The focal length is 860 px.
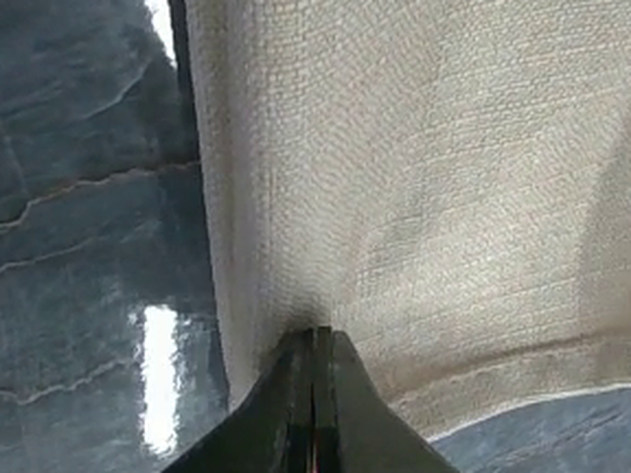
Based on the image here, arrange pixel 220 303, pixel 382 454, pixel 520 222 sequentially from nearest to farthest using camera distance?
pixel 382 454 → pixel 220 303 → pixel 520 222

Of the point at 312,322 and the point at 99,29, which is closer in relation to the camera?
the point at 99,29

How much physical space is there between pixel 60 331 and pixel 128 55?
0.151 ft

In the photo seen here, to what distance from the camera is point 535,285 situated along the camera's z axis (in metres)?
0.18

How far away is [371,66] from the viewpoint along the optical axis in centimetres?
12.6

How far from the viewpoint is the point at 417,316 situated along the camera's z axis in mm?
168

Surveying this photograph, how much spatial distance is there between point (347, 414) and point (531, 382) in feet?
0.33

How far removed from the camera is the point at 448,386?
186mm

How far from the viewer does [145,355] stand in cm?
14.2

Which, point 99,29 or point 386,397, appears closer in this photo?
point 99,29

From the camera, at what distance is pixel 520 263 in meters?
0.17

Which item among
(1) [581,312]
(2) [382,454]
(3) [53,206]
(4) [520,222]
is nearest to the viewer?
(2) [382,454]

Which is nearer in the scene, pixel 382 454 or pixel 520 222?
pixel 382 454

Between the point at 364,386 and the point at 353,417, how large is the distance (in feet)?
0.04

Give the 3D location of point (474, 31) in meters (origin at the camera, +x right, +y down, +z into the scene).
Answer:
(0.025, -0.032, 0.134)

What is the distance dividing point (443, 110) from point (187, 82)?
0.05m

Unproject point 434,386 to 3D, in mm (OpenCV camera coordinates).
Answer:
(26, 32, 185)

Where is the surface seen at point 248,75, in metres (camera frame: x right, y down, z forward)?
(-0.009, -0.022, 0.116)

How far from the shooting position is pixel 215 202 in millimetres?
128

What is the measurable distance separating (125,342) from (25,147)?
0.04 meters

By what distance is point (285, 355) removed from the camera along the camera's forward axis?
132mm

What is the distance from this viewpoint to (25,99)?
106 millimetres
